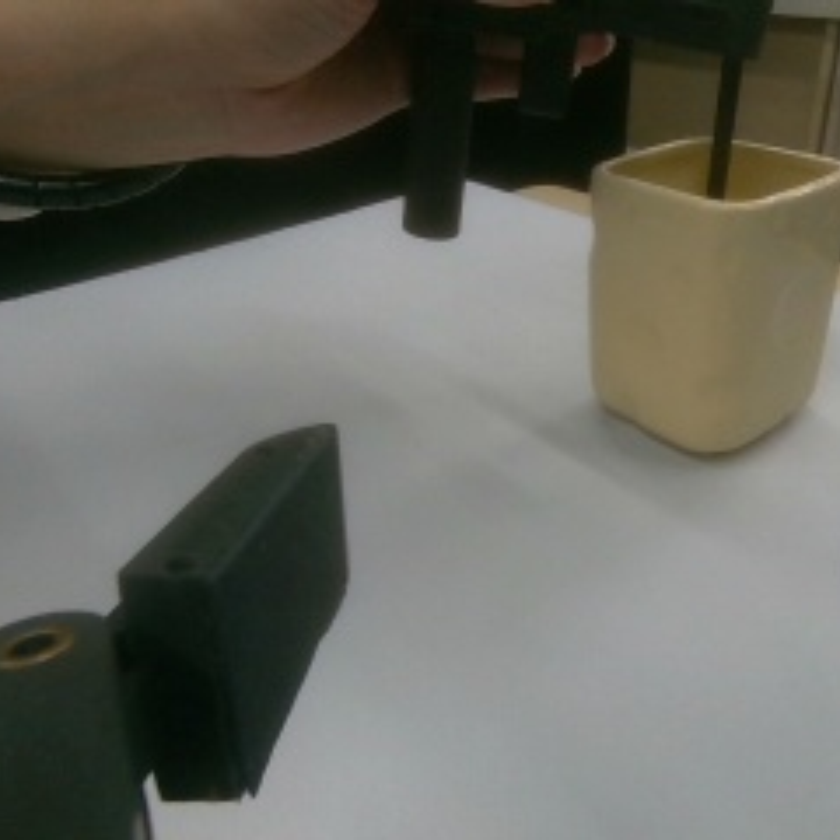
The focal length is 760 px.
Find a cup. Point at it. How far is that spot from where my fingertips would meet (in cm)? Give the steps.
Where the fingertips would meet: pixel (594, 463), depth ≈ 11.2 cm
Cup: pixel (712, 267), depth ≈ 27.6 cm
Ahead = object depth - fingertip depth = 27.6 - 11.2 = 16.4 cm
Right of the fingertips ≈ 5.6 cm
Down from the fingertips ≈ -6.1 cm
Straight-line distance = √(ahead² + right² + down²) = √(16.4² + 5.6² + (-6.1)²) = 18.4 cm
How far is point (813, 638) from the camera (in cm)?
24.8
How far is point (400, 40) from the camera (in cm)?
27.6
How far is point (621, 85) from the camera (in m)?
1.385
